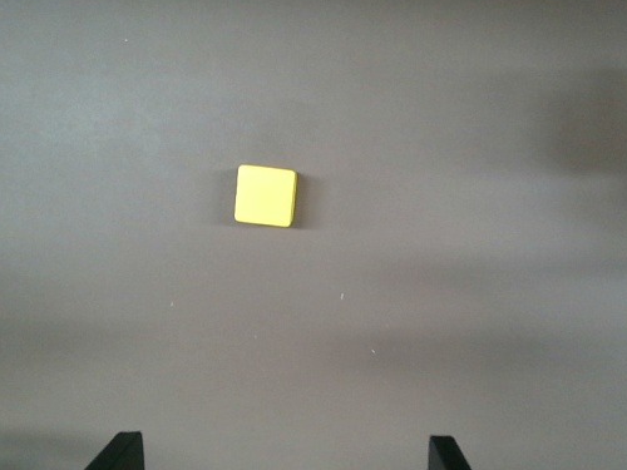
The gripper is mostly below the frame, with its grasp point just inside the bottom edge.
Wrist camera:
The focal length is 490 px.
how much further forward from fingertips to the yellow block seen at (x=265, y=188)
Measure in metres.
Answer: 0.273
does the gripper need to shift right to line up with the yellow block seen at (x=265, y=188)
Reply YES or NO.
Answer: NO
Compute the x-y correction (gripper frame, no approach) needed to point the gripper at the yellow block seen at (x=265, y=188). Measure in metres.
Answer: 0.037 to the left; 0.101 up
